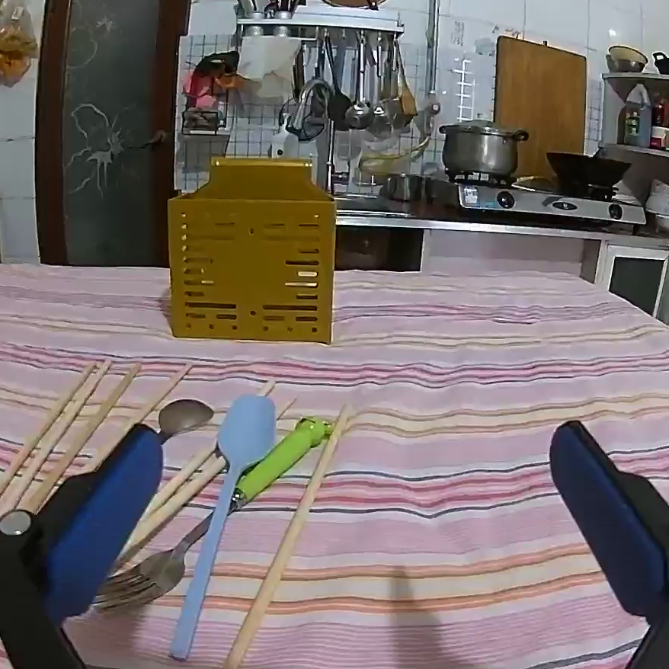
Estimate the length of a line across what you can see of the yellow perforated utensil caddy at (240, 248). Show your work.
Actual size ≈ 14.9 cm
Endpoints: (169, 246), (334, 251)
Apparent size = √((334 - 169)² + (251 - 246)²) = 165 px
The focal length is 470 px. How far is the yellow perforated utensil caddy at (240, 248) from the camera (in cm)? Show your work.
Depth = focal length · actual size / apparent size = 470 · 14.9 / 165 = 42.4 cm
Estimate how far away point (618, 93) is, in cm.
171.0
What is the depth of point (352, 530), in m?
0.208
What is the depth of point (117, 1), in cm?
141.7
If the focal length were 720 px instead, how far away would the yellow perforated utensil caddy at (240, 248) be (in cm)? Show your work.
Depth = focal length · actual size / apparent size = 720 · 14.9 / 165 = 65.0 cm
